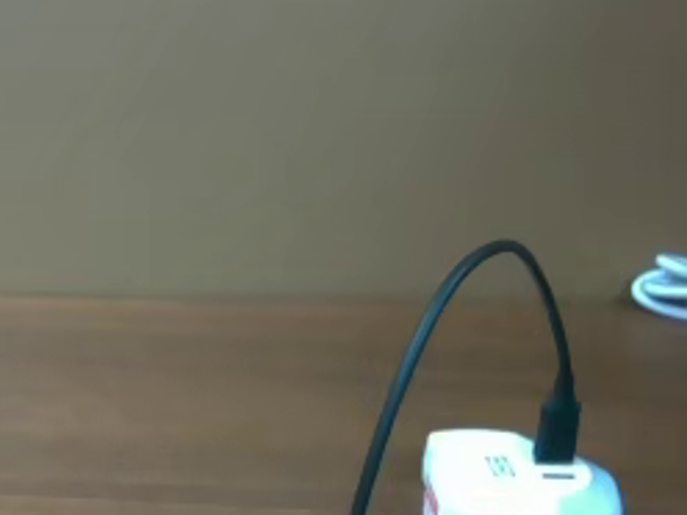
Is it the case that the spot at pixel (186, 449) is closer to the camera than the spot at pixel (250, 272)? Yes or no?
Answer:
Yes
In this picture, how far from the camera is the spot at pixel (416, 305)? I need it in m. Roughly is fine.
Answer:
Somewhere near 0.64 metres.
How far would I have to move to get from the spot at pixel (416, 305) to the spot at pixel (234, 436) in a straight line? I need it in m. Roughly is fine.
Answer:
It comes to 0.21 metres.
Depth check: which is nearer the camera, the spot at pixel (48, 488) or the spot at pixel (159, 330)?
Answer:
The spot at pixel (48, 488) is in front.
